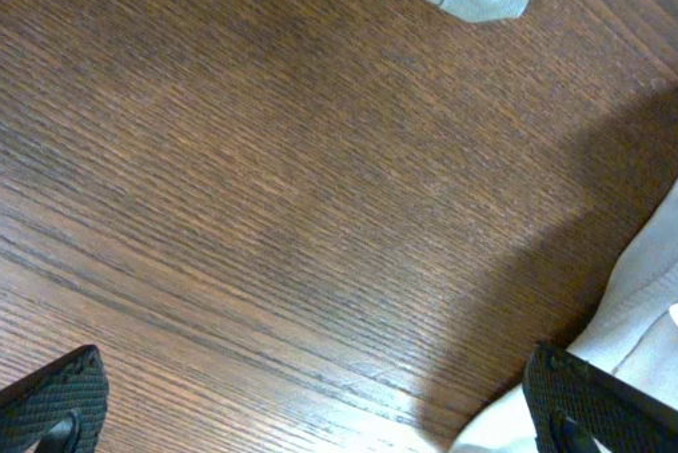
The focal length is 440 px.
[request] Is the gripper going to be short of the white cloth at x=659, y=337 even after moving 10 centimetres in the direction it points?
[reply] No
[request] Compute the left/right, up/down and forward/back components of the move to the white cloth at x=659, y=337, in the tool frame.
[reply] Move 13.4 centimetres right, 4.5 centimetres down and 5.9 centimetres forward.
